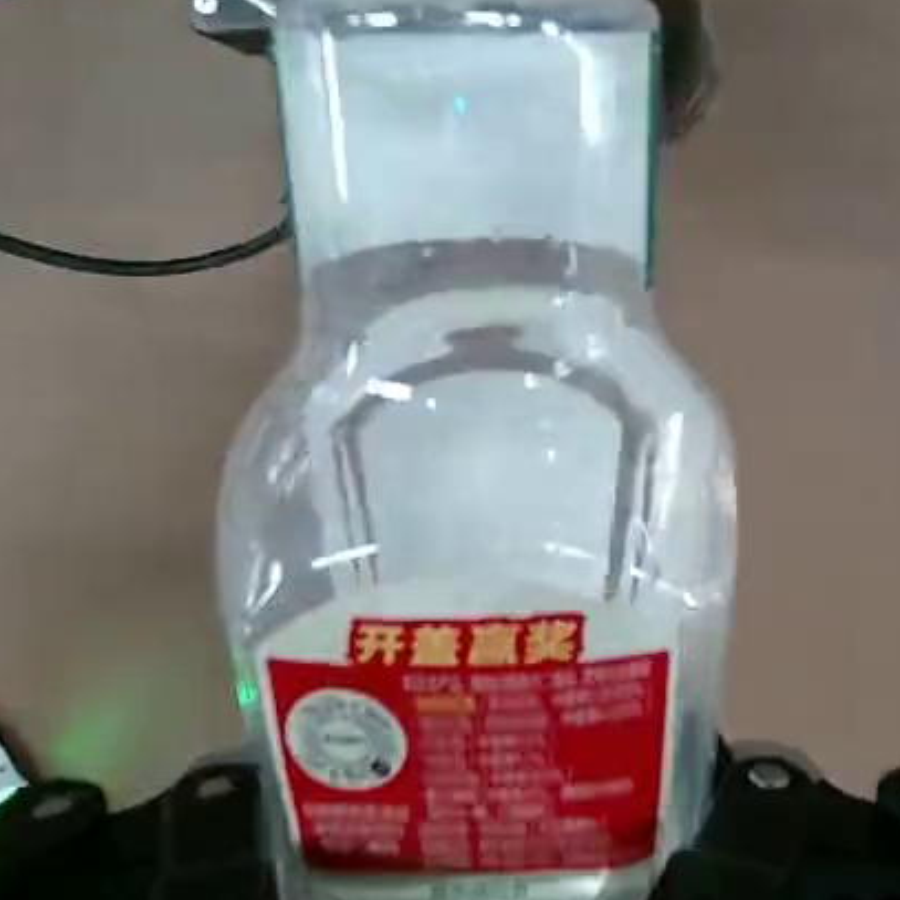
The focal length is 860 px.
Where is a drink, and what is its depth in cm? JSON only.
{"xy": [483, 511], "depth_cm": 10.7}
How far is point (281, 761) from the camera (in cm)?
10.8
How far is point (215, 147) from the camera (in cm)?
57.9
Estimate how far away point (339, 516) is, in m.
0.110
